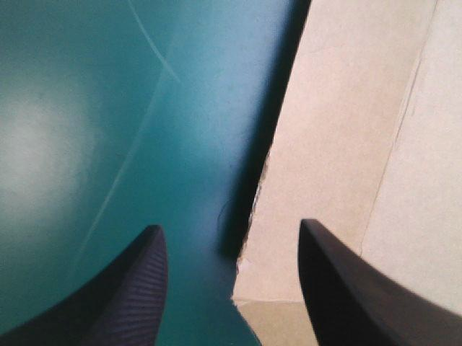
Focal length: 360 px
Prompt: What is the Euclidean distance from the gripper fingertips to the box @ (339,166)?
(A) 15.6 cm (B) 28.9 cm
Response: A

